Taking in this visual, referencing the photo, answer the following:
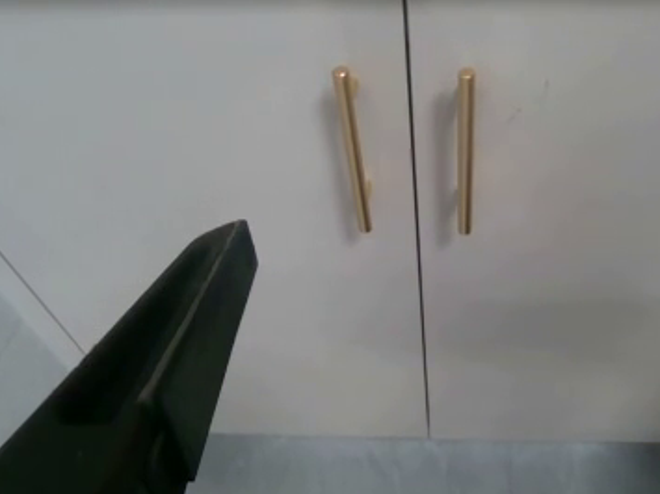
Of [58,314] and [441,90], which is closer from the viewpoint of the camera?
[441,90]

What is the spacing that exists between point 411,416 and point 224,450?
14.86 inches

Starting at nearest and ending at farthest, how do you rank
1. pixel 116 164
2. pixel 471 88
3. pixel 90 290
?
1. pixel 471 88
2. pixel 116 164
3. pixel 90 290

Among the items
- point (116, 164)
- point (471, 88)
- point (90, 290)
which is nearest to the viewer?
point (471, 88)

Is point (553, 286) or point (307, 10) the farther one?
point (553, 286)

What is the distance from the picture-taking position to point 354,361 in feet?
2.391

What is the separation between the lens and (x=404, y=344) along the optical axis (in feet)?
2.254

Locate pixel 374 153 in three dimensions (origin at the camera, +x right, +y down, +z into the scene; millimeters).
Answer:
(37, -73, 475)

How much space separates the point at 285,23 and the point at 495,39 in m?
0.136

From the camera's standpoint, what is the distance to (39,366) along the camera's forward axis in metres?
0.779

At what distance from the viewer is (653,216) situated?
0.482 metres

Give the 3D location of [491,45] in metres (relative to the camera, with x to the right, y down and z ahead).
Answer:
(0.107, -0.133, 0.388)

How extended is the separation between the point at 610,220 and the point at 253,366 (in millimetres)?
464

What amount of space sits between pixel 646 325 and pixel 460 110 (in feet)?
1.216

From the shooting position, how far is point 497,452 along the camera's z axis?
0.959 meters

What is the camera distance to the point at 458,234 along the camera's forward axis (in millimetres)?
534

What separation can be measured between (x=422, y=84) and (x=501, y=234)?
0.172 meters

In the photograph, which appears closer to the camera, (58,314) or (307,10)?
(307,10)

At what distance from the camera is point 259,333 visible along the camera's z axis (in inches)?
27.69

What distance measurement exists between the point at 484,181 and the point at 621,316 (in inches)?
9.96

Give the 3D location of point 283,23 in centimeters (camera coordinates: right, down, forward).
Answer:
(-2.7, -14.3, 40.0)

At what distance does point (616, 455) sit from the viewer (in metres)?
0.912

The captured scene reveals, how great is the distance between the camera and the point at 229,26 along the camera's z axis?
40.9 centimetres
